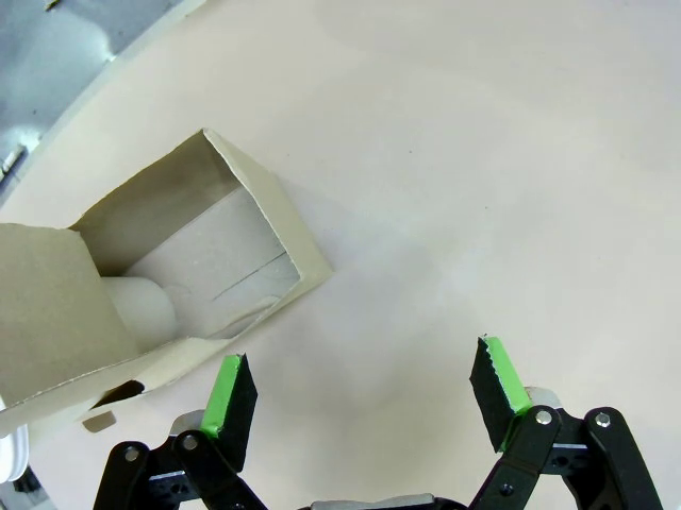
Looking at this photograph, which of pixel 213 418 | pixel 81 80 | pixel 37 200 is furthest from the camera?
pixel 81 80

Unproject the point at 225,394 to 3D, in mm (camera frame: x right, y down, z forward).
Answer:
(-34, 40, 107)

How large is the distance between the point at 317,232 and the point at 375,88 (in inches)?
4.14

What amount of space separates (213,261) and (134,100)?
0.160 metres

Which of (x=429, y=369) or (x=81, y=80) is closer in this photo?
(x=429, y=369)

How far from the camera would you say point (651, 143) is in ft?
0.697

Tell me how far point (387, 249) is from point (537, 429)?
6.38 inches

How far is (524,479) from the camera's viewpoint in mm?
68

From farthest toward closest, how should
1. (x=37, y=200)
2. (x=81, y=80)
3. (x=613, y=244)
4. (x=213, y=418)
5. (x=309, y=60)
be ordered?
1. (x=81, y=80)
2. (x=37, y=200)
3. (x=309, y=60)
4. (x=613, y=244)
5. (x=213, y=418)

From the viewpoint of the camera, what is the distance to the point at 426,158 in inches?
9.26

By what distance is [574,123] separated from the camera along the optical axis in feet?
0.730

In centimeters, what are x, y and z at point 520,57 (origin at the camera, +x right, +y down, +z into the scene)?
(12.9, -14.6, 23.0)

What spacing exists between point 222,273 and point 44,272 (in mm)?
130

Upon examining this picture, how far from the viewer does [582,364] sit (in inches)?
8.38

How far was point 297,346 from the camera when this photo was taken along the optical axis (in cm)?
23.9

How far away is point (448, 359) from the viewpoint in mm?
226

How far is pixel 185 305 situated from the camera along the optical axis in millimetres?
251

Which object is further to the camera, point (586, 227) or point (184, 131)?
point (184, 131)

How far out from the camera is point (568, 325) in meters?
0.216

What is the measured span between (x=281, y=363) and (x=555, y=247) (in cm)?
19.1

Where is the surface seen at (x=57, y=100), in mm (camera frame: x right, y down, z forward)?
(-1323, -751, 1351)

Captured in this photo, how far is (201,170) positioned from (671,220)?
321 mm
